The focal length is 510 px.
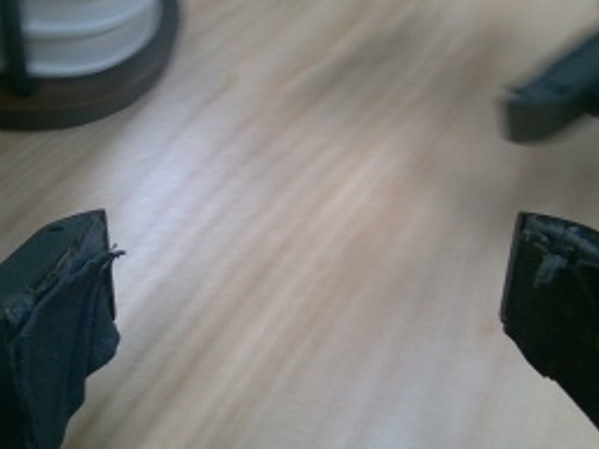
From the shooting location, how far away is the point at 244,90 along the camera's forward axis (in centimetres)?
19.0

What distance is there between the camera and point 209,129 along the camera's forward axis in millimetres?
175

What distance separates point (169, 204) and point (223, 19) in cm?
9.0

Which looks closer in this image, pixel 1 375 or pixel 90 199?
pixel 1 375

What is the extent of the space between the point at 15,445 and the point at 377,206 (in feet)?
0.482

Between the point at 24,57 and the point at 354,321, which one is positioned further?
the point at 354,321

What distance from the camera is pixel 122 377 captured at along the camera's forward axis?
12.7cm

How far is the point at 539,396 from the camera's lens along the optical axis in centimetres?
18.3

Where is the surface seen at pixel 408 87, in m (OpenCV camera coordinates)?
(0.048, -0.061, 0.233)

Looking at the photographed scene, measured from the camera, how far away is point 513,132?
141 millimetres

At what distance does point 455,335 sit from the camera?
0.589 ft

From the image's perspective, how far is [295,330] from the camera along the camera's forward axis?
154 mm

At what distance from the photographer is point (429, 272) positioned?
188mm

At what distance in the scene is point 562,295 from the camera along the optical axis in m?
0.082

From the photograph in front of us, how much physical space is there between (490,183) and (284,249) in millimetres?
108

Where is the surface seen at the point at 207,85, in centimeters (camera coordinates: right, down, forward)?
(-3.4, -5.1, 18.3)

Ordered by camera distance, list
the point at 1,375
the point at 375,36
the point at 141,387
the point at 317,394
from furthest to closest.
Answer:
the point at 375,36 > the point at 317,394 > the point at 141,387 > the point at 1,375

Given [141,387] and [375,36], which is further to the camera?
[375,36]

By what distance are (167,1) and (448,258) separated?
0.456ft

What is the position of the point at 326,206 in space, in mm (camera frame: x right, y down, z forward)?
(9, -6, 181)

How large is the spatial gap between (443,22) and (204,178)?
6.85 inches

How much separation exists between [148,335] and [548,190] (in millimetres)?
193

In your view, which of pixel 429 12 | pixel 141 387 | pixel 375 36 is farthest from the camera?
pixel 429 12
